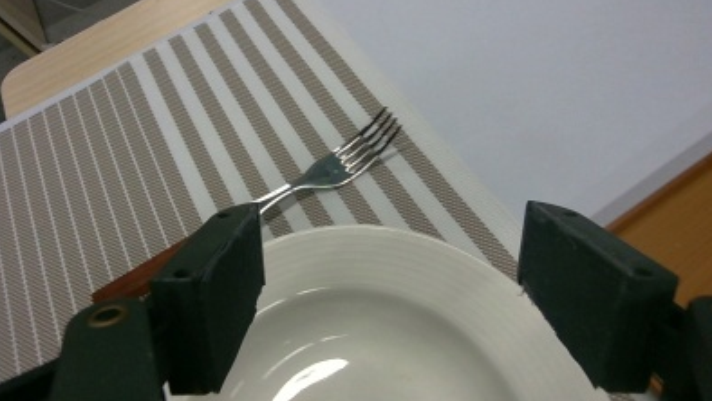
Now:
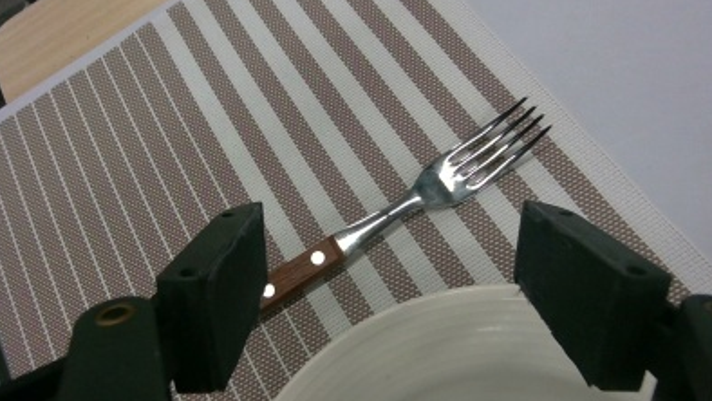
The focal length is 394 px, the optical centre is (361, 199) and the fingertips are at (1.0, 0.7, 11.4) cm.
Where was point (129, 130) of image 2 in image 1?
[100, 138]
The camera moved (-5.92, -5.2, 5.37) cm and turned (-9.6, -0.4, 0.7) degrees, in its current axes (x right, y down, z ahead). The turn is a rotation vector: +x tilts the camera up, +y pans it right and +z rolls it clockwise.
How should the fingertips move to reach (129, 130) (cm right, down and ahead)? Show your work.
Same point in image 1: (100, 138)
Lens distortion: small
With the camera's turn undone = (100, 138) rotated by (9.6, 0.4, -0.7) degrees = (92, 72)
Disparity in y = 72 - 130 = -58 px
Pixels from centre = 72 - 199 = -127 px
Depth = (focal length * move down - pixels from centre * move ahead) / disparity = (394 * (-5.2) - (-127) * 5.37) / (-58) = (-2048.8 - (-681.99)) / (-58) = -1366.81 / (-58) = 23.6 cm
Right of the camera ≈ -14.1 cm
Down from the camera ≈ -4.1 cm
From the fingertips = (right, down, depth) - fingertips = (-14.1, -4.1, 23.6) - (1.0, 0.7, 11.4) = (-15.1, -4.8, 12.2) cm
Between the fingers? no
